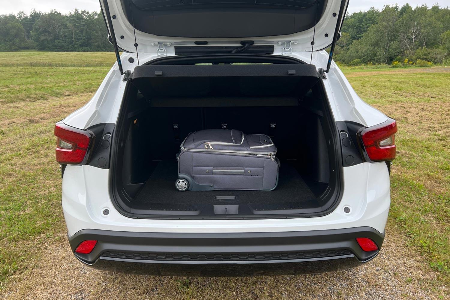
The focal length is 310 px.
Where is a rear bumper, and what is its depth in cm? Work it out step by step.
Location: (226, 252)
Opposite edges: (75, 254), (379, 247)
Apparent size = √((379 − 75)² + (254 − 247)²) = 304 px
Physical size ≈ 138.2 cm
Distance = focal length × physical size / apparent size = 310 × 138.2 / 304 = 140.9 cm
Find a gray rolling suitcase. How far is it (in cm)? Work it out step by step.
Location: (227, 161)
Opposite edges: (178, 161), (278, 162)
Apparent size = √((278 − 178)² + (162 − 161)²) = 100 px
Physical size ≈ 64.9 cm
Distance = focal length × physical size / apparent size = 310 × 64.9 / 100 = 201.2 cm
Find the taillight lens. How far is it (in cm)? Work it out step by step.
Location: (71, 144)
Opposite edges: (61, 121), (77, 164)
Apparent size = √((77 − 61)² + (164 − 121)²) = 46 px
Physical size ≈ 21.9 cm
Distance = focal length × physical size / apparent size = 310 × 21.9 / 46 = 147.6 cm
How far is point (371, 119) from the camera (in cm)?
151.8
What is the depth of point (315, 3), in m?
1.902
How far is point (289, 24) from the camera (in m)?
1.975
